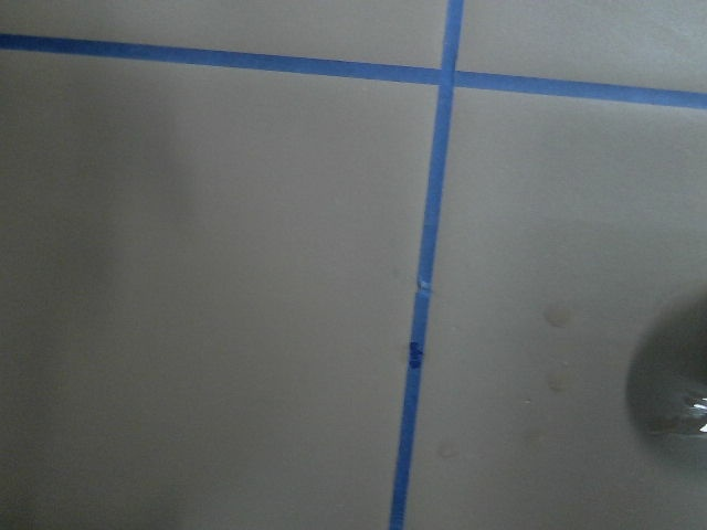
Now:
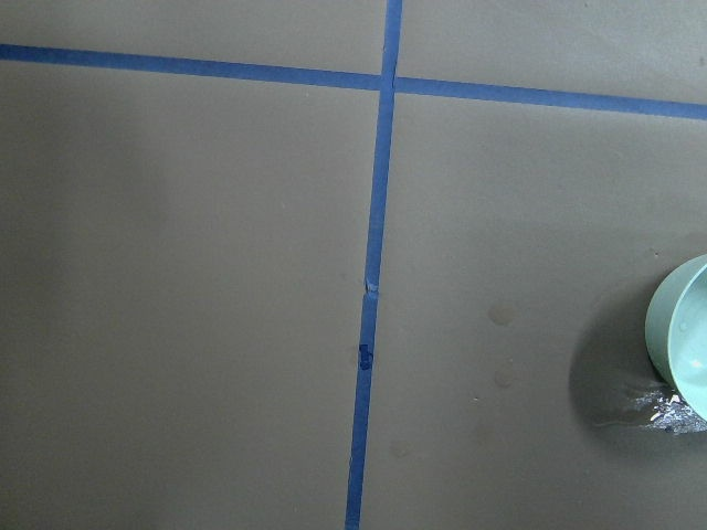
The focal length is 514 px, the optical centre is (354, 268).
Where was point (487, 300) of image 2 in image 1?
[543, 301]
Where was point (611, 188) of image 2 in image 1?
[677, 188]
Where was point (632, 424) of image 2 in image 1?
[689, 433]
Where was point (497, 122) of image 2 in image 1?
[559, 117]
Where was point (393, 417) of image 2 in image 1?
[442, 417]
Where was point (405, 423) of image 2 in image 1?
[455, 423]
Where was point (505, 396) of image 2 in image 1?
[558, 400]
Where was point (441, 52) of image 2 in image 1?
[503, 45]
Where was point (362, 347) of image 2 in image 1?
[412, 345]
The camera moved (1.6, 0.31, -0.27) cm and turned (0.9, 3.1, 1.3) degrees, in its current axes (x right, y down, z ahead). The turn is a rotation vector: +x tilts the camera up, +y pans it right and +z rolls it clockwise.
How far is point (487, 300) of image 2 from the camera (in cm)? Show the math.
Same point in image 1: (543, 301)
Lens distortion: small
With the camera's turn undone = (543, 301) rotated by (-0.9, -3.1, -1.3) degrees = (513, 305)
Parallax in x = 513 - 487 = 26 px
Pixels from centre = 513 - 354 = 159 px
Depth = (focal length * move right - pixels from centre * move ahead) / parallax = (514 * 1.6 - 159 * (-0.27)) / 26 = (822.4 - (-42.93)) / 26 = 865.33 / 26 = 33.3 cm
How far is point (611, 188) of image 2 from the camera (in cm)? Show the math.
Same point in image 1: (677, 188)
Lens distortion: small
With the camera's turn undone = (677, 188) rotated by (-0.9, -3.1, -1.3) degrees = (637, 192)
Parallax in x = 637 - 611 = 26 px
Pixels from centre = 637 - 354 = 283 px
Depth = (focal length * move right - pixels from centre * move ahead) / parallax = (514 * 1.6 - 283 * (-0.27)) / 26 = (822.4 - (-76.41)) / 26 = 898.81 / 26 = 34.6 cm
